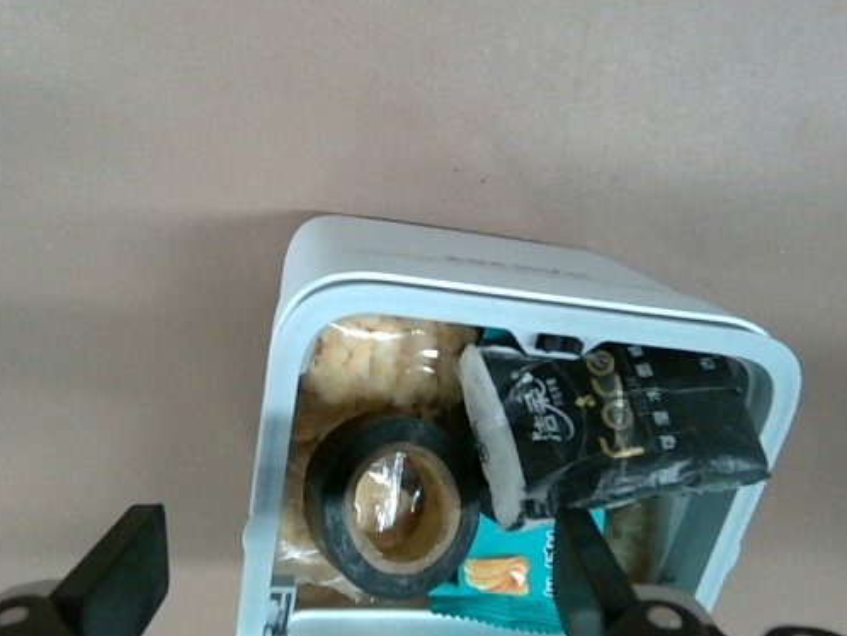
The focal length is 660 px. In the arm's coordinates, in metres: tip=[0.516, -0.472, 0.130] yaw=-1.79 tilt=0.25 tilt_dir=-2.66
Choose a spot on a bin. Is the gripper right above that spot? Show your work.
Bin: pixel (526, 286)
Going straight down, the gripper lands at: (355, 522)
Offset right in the picture ~ 0.047 m
Offset up in the picture ~ 0.062 m
Picture right, in the arm's axes = (cos(yaw), sin(yaw)) = (cos(-1.79), sin(-1.79)) = (-0.217, -0.976)
Picture up, in the arm's axes = (-sin(yaw), cos(yaw)) = (0.976, -0.217)
Move = offset right * picture right + offset up * picture up = 0.047 * (-0.217, -0.976) + 0.062 * (0.976, -0.217) = (0.050, -0.059) m
New position = tip + move = (0.516, -0.472) + (0.050, -0.059) = (0.566, -0.531) m
Length of the move = sqrt(0.050**2 + (-0.059)**2) = 0.077 m
Lined up (within 0.02 m)? 0.077 >= 0.02, so no
